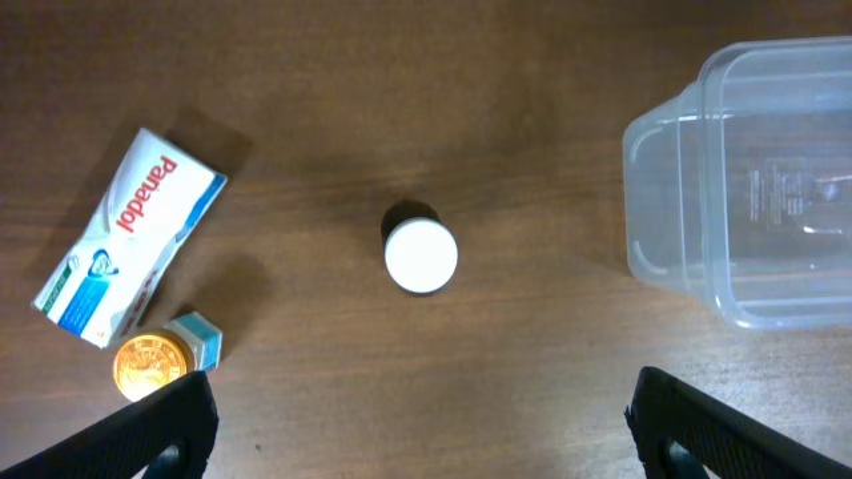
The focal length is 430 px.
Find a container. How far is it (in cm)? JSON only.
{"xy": [738, 152], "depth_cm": 30.0}
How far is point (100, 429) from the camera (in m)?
0.068
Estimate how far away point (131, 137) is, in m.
0.277
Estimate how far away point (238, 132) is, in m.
0.281
